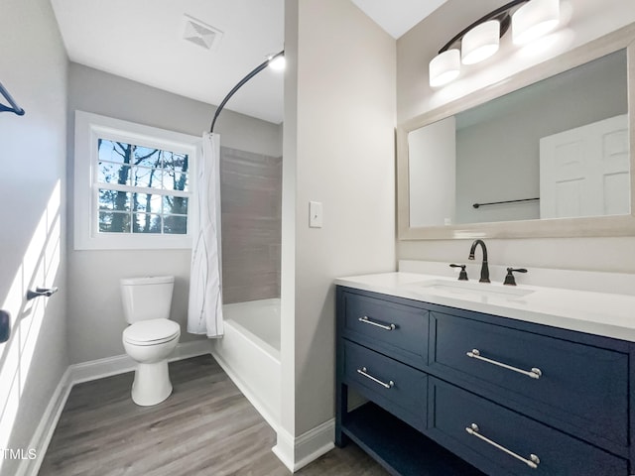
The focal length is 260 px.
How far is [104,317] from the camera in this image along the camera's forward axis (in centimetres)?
213

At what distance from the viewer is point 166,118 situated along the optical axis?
2402 mm

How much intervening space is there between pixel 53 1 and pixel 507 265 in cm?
288

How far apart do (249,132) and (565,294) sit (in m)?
2.90

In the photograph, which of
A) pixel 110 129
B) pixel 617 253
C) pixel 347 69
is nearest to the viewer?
pixel 617 253

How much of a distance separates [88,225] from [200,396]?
1.59 m

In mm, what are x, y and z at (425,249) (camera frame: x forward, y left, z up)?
(1640, -675, -72)

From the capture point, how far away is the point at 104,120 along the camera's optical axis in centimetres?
211

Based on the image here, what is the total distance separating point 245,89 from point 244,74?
21cm

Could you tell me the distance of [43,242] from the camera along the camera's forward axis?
1.42 metres

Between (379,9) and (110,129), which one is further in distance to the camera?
(110,129)

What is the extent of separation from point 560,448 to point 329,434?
1.01 metres

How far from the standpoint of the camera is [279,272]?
3.09m

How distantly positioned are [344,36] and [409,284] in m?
1.40

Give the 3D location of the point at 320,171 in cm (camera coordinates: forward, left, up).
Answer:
(134, -2, 34)

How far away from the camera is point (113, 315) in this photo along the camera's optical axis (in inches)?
85.0

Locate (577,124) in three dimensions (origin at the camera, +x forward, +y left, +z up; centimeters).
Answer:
(111, -111, 48)

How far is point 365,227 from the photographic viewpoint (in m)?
1.57

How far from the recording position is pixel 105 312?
2.13 m

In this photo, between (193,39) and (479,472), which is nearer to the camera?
(479,472)

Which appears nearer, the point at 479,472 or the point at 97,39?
the point at 479,472

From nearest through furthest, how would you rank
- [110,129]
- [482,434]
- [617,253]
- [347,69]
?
[482,434]
[617,253]
[347,69]
[110,129]

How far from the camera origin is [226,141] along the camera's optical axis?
2.74 m
